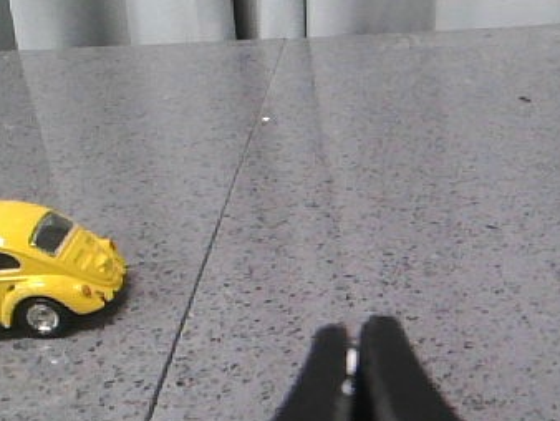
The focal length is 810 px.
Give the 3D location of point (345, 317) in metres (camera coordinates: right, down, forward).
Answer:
(0.024, 0.039, 0.301)

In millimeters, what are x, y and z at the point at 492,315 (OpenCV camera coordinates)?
(77, 38, 292)

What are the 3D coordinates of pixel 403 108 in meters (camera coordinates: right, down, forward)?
(0.077, -0.064, 0.504)

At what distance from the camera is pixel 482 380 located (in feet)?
0.854

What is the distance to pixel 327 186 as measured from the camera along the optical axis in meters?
0.406

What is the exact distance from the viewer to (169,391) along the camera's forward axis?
0.274m

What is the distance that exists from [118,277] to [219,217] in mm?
74

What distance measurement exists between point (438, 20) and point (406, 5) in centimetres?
3.4

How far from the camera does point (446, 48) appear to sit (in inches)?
24.24

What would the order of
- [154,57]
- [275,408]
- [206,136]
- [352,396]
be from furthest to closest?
1. [154,57]
2. [206,136]
3. [275,408]
4. [352,396]

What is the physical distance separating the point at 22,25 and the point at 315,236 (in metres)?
0.452

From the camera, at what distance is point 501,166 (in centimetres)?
40.9

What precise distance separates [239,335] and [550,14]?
0.489 metres

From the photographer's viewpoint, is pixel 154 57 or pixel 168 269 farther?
pixel 154 57

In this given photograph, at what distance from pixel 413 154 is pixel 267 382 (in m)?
0.197

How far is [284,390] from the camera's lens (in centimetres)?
26.8

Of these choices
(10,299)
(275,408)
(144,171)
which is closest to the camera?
(275,408)

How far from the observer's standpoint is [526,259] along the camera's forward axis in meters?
0.325

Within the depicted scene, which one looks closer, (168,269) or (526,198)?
(168,269)

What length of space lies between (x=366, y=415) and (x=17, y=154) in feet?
1.412

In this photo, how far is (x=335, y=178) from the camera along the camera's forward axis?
16.36 inches

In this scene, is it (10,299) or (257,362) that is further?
(10,299)

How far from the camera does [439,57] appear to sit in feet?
1.963
